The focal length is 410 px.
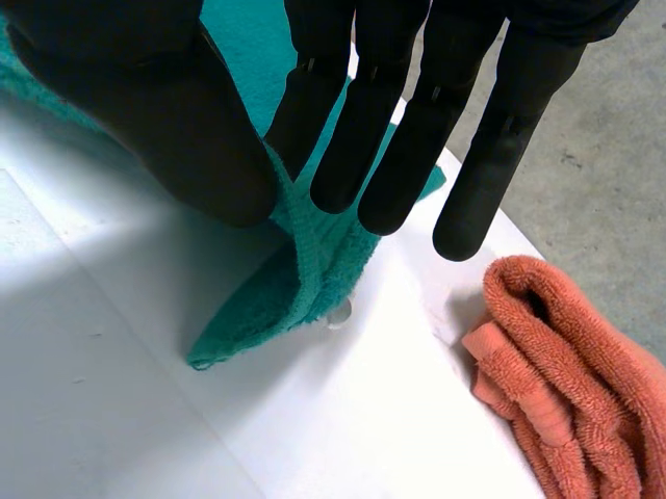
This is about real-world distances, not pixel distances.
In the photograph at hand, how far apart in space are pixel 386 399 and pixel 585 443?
11.7 cm

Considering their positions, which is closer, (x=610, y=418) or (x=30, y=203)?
(x=30, y=203)

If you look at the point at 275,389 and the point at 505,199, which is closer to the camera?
the point at 275,389

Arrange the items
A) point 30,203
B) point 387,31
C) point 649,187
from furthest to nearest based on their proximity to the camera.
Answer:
1. point 649,187
2. point 30,203
3. point 387,31

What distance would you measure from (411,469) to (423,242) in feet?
0.594

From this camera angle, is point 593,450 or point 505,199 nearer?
point 593,450

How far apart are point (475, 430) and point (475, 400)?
0.065ft

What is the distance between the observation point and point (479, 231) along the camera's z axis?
0.118 meters

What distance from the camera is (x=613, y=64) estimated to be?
0.495 m

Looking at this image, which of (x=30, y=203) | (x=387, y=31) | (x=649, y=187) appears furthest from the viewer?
(x=649, y=187)

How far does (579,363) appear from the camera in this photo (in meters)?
0.223

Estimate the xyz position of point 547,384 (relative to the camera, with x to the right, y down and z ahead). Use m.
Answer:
(0.123, 0.078, 0.230)

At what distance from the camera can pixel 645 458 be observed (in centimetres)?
21.3

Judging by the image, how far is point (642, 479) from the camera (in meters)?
0.216

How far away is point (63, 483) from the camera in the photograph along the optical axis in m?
0.109

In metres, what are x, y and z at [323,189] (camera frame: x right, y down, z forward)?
(-0.002, -0.019, 0.136)

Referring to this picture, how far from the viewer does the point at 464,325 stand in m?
0.288

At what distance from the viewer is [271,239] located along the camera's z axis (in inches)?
8.10

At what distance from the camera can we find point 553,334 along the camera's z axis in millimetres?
230

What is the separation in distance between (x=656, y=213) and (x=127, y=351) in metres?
0.625

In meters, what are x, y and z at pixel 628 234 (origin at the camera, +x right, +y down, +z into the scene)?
(0.400, -0.016, 0.544)

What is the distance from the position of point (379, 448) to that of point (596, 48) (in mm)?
555

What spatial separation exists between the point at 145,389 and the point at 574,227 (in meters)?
0.604
